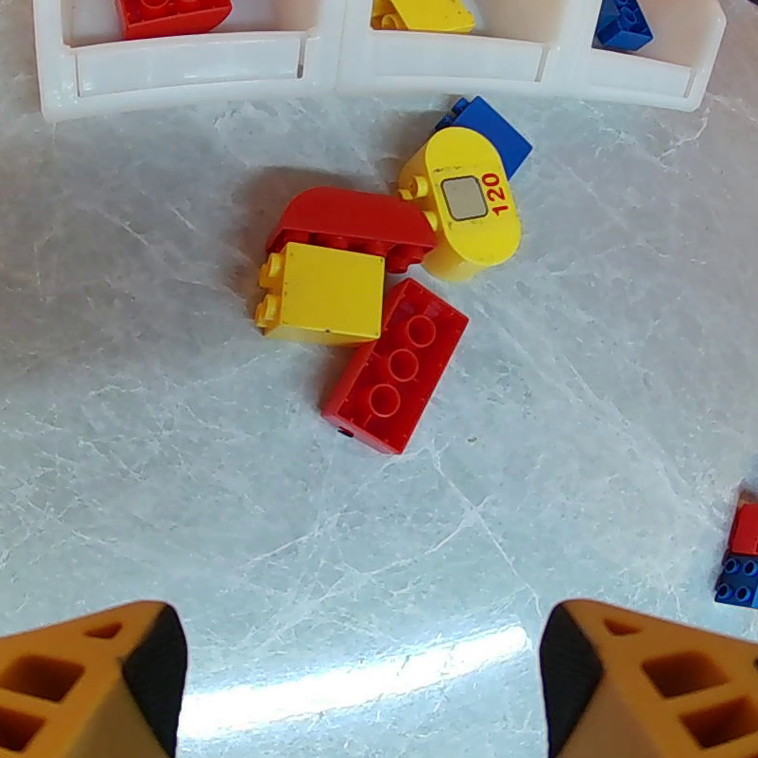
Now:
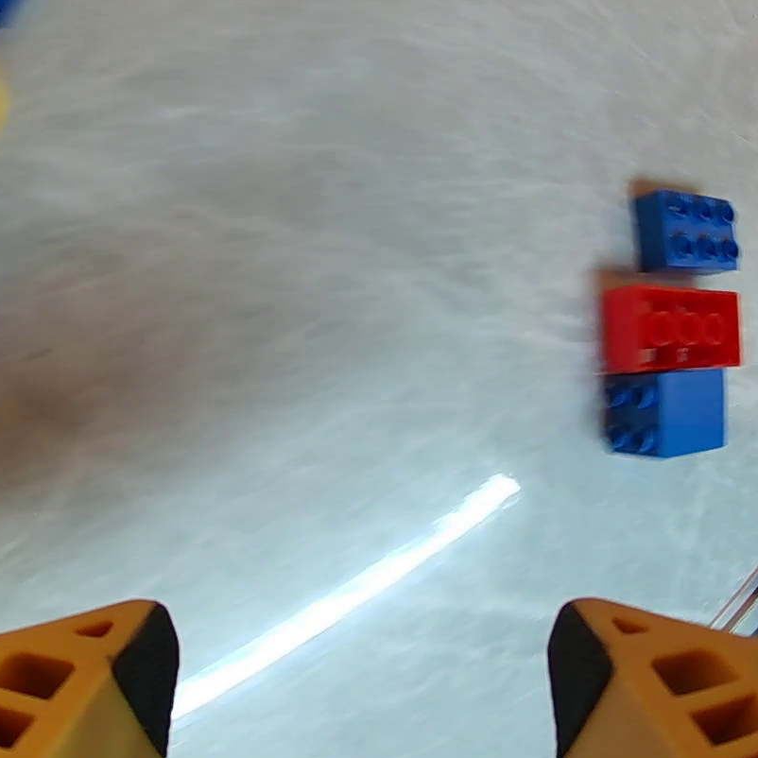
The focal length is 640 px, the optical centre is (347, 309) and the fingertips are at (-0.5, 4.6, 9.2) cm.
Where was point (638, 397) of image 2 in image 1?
[749, 569]
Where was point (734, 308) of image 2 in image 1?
out of view
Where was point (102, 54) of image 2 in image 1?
[549, 253]
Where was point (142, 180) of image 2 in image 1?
[556, 352]
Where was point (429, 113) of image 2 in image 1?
[694, 369]
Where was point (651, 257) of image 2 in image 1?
out of view
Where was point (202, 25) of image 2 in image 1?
[604, 260]
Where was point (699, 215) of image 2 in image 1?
out of view
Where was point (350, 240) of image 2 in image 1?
[643, 432]
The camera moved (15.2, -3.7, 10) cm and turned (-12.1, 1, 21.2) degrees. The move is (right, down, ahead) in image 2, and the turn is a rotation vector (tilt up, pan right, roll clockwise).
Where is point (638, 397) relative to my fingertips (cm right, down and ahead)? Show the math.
Match in image 1: (749, 569)
Lens distortion: too large to triangulate
Depth ~ 21.1 cm
Right of the camera ~ 10.5 cm
Down from the camera ~ 3.2 cm
Offset = (right, down, depth) - fingertips = (10.5, 3.2, 21.1) - (-0.5, 4.6, 9.2) = (11.0, -1.4, 11.9) cm
Between the fingers? no
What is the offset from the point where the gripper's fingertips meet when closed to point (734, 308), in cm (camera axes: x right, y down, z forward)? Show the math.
Match in image 1: out of view, so can't triangulate
Depth ~ 22.9 cm
Right of the camera ~ 16.2 cm
Down from the camera ~ 0.0 cm
Offset = (right, down, depth) - fingertips = (16.2, 0.0, 22.9) - (-0.5, 4.6, 9.2) = (16.7, -4.6, 13.7) cm
Between the fingers? no
